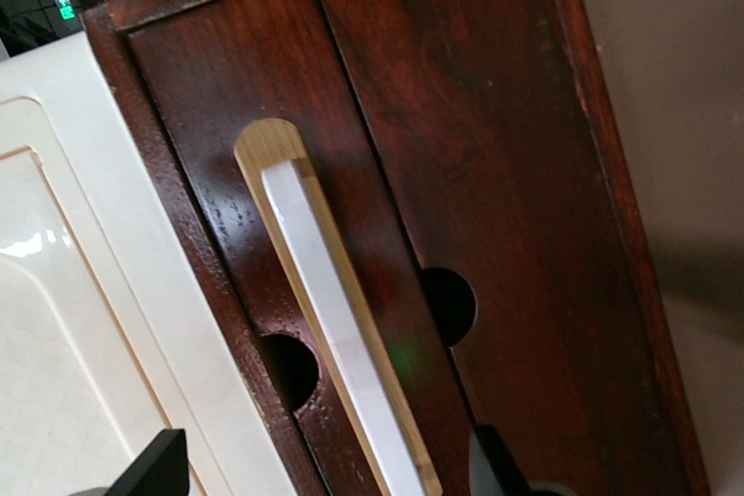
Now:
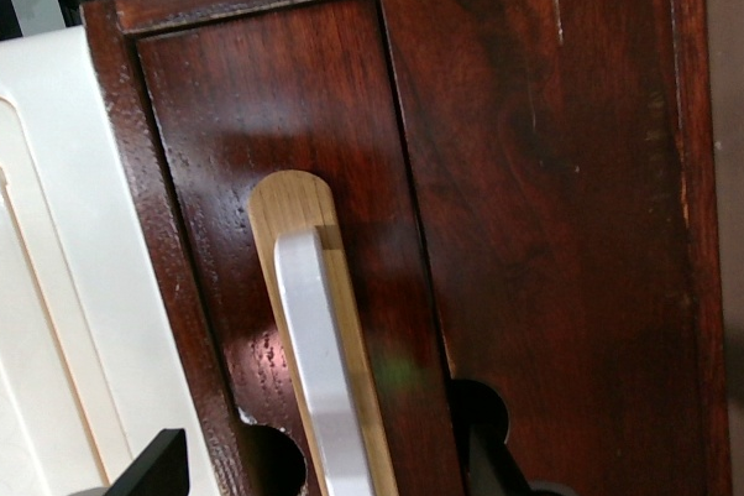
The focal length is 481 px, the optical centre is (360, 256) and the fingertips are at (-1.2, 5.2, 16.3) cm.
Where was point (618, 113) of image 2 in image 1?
[514, 34]
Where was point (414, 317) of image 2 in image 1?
[382, 223]
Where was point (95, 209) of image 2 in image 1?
[116, 174]
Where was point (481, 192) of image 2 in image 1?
[417, 113]
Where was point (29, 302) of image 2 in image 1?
[75, 262]
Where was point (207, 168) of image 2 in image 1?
[198, 129]
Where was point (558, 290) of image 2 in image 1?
[493, 183]
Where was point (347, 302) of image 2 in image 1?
[327, 218]
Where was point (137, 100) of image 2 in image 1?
[135, 82]
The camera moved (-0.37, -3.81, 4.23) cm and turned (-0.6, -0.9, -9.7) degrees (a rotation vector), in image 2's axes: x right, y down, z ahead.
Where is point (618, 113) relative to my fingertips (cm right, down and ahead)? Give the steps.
In image 1: (514, 34)
Lens distortion: small
Without the rotation = (514, 34) rotated by (0.6, 0.9, 9.7) degrees = (559, 57)
Parallax in x = 559 − 618 = -59 px
Pixels from centre = 559 − 360 = 199 px
Depth = (focal length × move right − pixels from centre × move ahead) / parallax = (481 × (-0.37) − 199 × 4.23) / (-59) = (-177.97 − 841.77) / (-59) = -1019.74 / (-59) = 17.3 cm
Right of the camera = (x − centre x) × depth / focal length = (618 − 360) × 17.3 / 481 = 9.3 cm
Down from the camera = (y − centre y) × depth / focal length = (113 − 256) × 17.3 / 481 = -5.1 cm
Offset = (right, down, depth) − fingertips = (9.3, -5.1, 17.3) − (-1.2, 5.2, 16.3) = (10.5, -10.3, 1.0) cm
If I closed now, would that point be between the fingertips? no
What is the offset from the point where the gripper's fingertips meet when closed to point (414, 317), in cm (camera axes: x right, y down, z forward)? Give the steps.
In image 1: (382, 223)
Lens distortion: small
Without the rotation = (382, 223) rotated by (0.6, 0.9, 9.7) degrees = (395, 223)
Parallax in y = 223 − 317 = -94 px
Pixels from centre = 223 − 256 = -33 px
Depth = (focal length × move down − pixels from centre × move ahead) / parallax = (481 × (-3.81) − (-33) × 4.23) / (-94) = (-1832.61 − (-139.59)) / (-94) = -1693.02 / (-94) = 18.0 cm
Right of the camera = (x − centre x) × depth / focal length = (414 − 360) × 18.0 / 481 = 2.0 cm
Down from the camera = (y − centre y) × depth / focal length = (317 − 256) × 18.0 / 481 = 2.3 cm
Offset = (right, down, depth) − fingertips = (2.0, 2.3, 18.0) − (-1.2, 5.2, 16.3) = (3.2, -2.9, 1.7) cm
If I closed now, would that point be between the fingertips? no
